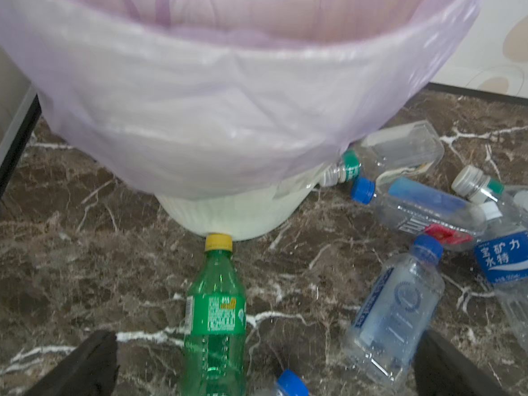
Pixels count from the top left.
Prompt: Which side would I find the blue cap located at (291, 384) on relative to my fingers, left or right?
Response: Right.

Prompt: tcp to the blue cap located at (291, 384) along the approach axis, how far
I need it in millimetres.
Response: Approx. 114 mm.

Prompt: Is the gripper currently to the right of the green bottle located at (213, 376), so that it must move left? True or false?
Response: True.

Prompt: I'd like the distance from the camera to the green bottle located at (213, 376). I need it in millimetres.
Response: Approx. 270 mm.

Prompt: How should the TCP move vertically in its camera image, up or down, to point straight at the green bottle located at (213, 376)?
Response: Down.

